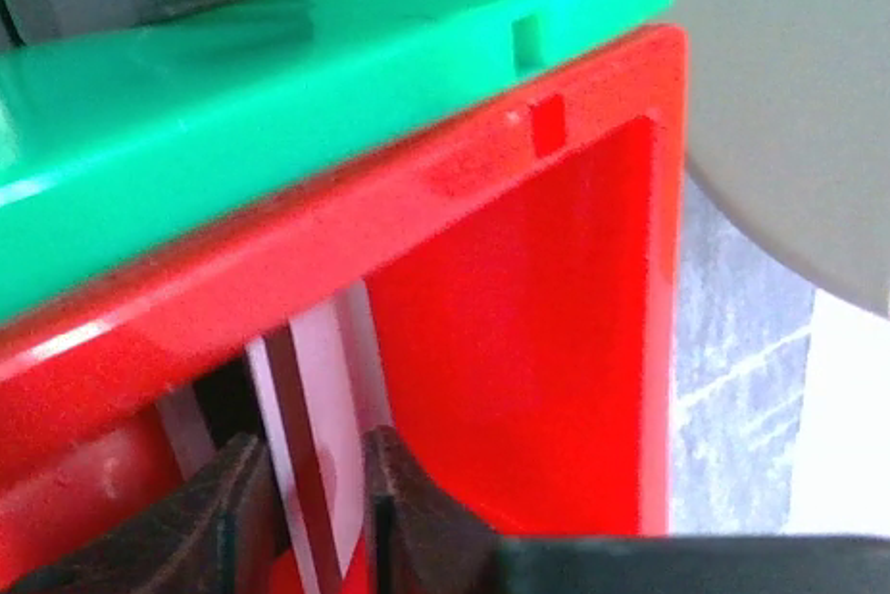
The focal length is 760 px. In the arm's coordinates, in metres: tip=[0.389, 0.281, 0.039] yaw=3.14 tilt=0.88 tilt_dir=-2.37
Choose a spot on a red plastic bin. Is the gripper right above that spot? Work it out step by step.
Red plastic bin: at (508, 235)
Spot straight below the gripper: (324, 425)
Gap right in the picture ≈ 0.026 m
Gap up in the picture ≈ 0.038 m
Picture right, in the arm's axes = (cos(yaw), sin(yaw)) = (cos(3.14), sin(3.14)) = (-1.000, 0.002)
Picture up, in the arm's axes = (-sin(yaw), cos(yaw)) = (-0.002, -1.000)
Move = gap right × picture right + gap up × picture up = 0.026 × (-1.000, 0.002) + 0.038 × (-0.002, -1.000) = (-0.026, -0.038) m
Goal = tip + move = (0.389, 0.281) + (-0.026, -0.038) = (0.363, 0.243) m
Distance to move = √((-0.026)² + (-0.038)²) = 0.046 m
Lined up (within 0.02 m)? 0.046 ≥ 0.02, so no
